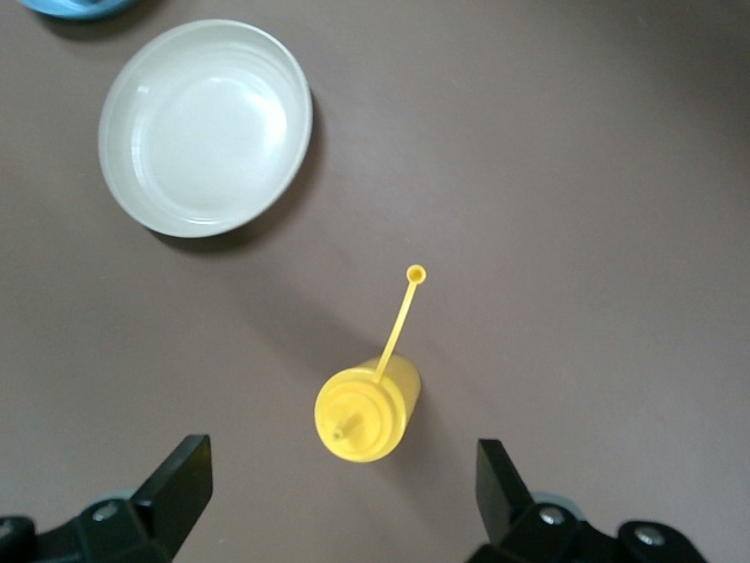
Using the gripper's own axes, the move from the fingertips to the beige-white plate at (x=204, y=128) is 0.148 m left, 0.173 m up and 0.278 m forward.
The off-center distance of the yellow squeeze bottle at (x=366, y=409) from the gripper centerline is 0.006 m right.
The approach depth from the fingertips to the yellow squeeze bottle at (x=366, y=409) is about 0.052 m.
